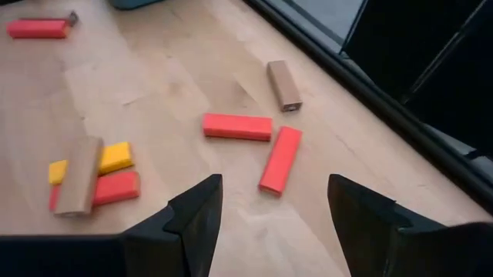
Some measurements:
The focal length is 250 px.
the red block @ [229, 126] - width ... 2.5 cm
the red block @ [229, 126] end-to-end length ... 7.6 cm
